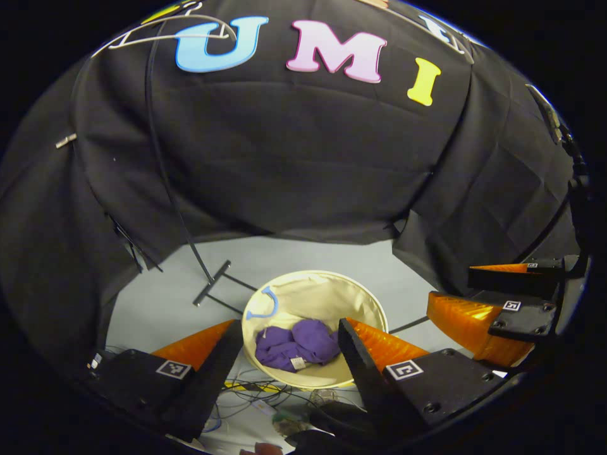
Which is closer: the spot at pixel (236, 112), the spot at pixel (250, 170)?
=> The spot at pixel (236, 112)
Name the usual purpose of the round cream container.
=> Holding laundry or other items
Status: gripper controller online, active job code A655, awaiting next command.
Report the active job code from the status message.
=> A655
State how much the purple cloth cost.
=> The photo can't show what the purple cloth cost.
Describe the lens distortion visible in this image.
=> Strong fisheye distortion with dark corners
